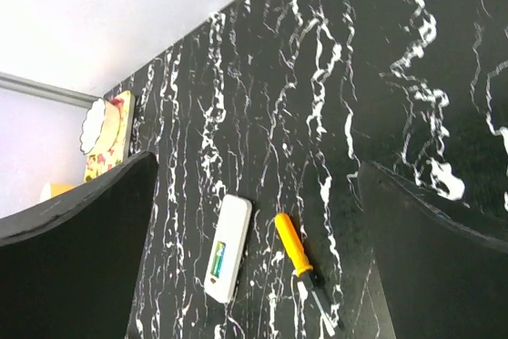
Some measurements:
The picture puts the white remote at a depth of 46.7 cm.
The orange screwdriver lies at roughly 37.6 cm from the camera.
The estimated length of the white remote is 13.3 cm.
